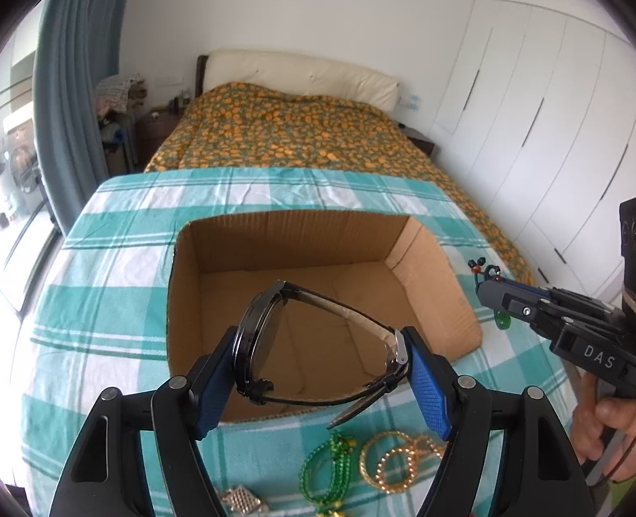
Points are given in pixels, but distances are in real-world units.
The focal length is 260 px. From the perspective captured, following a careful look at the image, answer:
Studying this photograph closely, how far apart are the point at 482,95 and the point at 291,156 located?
196.6 centimetres

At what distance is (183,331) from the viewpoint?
0.204m

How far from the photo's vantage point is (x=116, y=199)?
0.388m

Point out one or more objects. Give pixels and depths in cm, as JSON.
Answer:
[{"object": "watch", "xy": [281, 345], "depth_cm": 26.8}, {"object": "box", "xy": [315, 245], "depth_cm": 33.0}]

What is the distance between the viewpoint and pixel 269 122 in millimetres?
1546

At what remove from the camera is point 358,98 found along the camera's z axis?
1.921 meters

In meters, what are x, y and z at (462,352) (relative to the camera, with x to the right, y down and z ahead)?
(0.153, 0.099, 0.228)

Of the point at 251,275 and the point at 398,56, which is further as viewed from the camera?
the point at 398,56

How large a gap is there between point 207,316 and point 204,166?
99.4cm

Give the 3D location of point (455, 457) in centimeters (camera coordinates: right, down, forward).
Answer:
(3.2, 4.6, 4.0)

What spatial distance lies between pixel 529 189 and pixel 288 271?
206.6 centimetres

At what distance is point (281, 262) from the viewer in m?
0.335

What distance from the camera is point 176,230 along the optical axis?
0.359 metres

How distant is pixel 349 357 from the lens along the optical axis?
0.271m

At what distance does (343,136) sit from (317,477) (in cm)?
180.8

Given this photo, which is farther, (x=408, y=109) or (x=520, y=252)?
(x=408, y=109)

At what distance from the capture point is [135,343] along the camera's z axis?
228mm

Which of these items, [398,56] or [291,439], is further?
[398,56]
